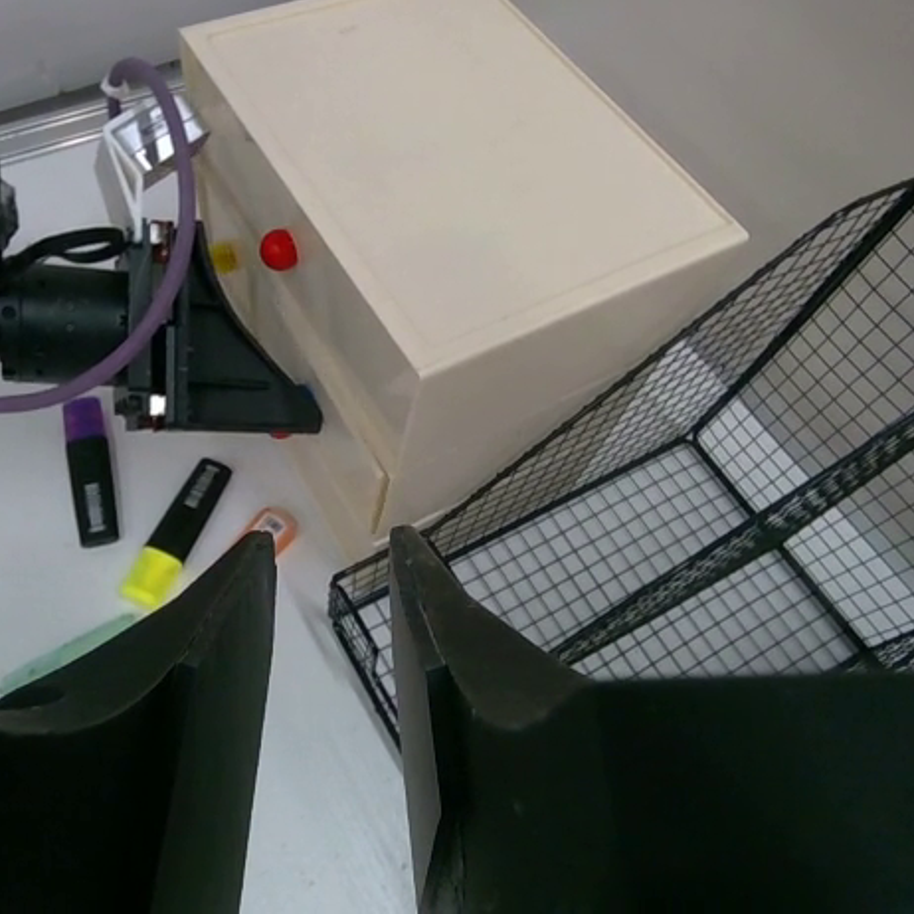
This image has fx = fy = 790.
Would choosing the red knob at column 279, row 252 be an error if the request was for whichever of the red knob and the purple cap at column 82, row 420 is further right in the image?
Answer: no
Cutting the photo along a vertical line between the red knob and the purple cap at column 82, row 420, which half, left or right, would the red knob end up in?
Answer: right
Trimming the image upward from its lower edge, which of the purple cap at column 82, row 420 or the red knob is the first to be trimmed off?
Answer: the purple cap
